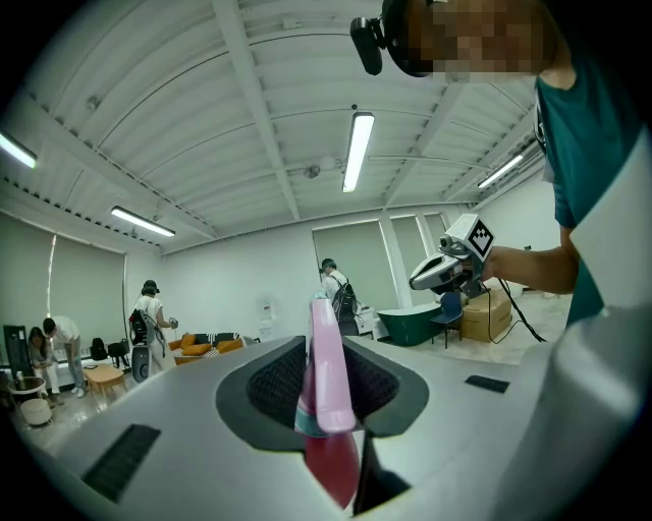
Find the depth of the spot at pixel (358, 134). 4.2 feet
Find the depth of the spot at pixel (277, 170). 5.7 feet
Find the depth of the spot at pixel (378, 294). 10.9 feet
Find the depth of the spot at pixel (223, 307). 10.2 feet
